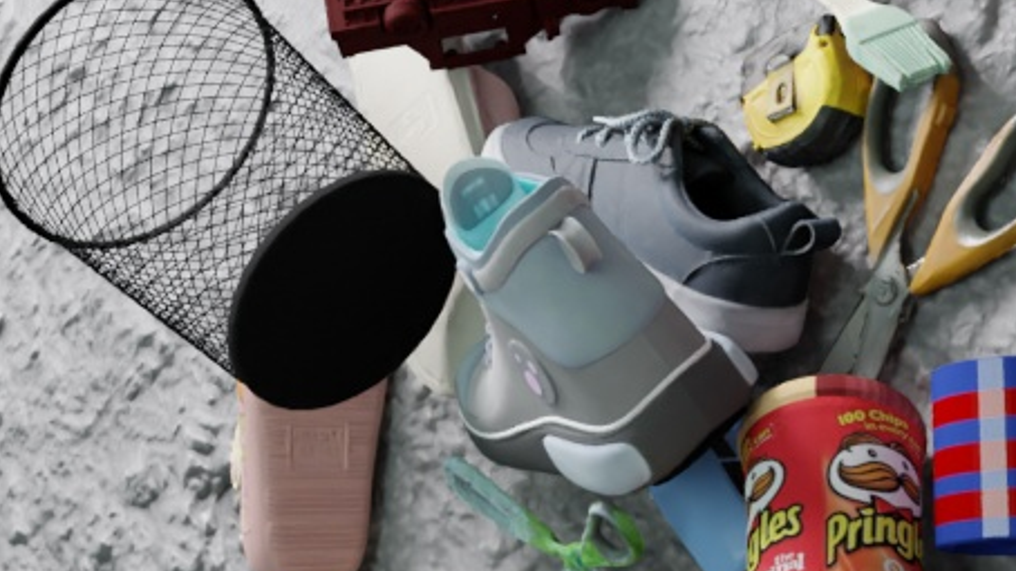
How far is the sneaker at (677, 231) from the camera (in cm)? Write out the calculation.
Opposite edges: (516, 118), (798, 343)
Real size across the line of sight ≈ 18.0 cm
Apparent size = √((798 − 516)² + (343 − 118)²) = 361 px
Focal length ≈ 2050 px
Depth = focal length × real size / apparent size = 2050 × 18.0 / 361 = 102.2 cm
